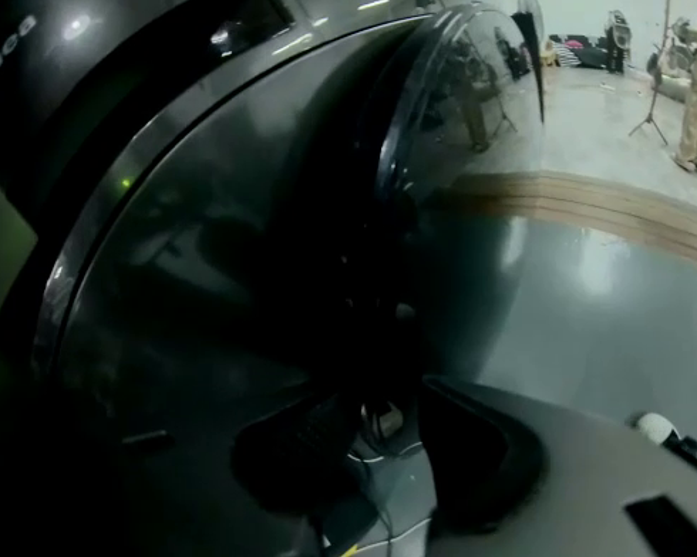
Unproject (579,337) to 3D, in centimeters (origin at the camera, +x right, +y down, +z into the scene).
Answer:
(52.9, 14.8, 32.0)

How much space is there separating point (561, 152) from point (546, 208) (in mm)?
878

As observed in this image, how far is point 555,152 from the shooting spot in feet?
3.304

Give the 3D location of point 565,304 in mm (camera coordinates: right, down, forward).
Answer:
(536, 73, 373)

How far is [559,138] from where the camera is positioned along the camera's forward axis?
103.7cm

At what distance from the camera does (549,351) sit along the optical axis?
0.350m

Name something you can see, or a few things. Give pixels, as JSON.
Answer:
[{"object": "door", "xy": [280, 238]}]

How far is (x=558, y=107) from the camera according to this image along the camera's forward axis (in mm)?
1205

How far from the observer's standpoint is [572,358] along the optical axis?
1.041ft

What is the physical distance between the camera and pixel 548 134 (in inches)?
44.06

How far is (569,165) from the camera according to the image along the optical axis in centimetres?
89.9

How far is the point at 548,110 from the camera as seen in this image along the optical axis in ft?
4.119
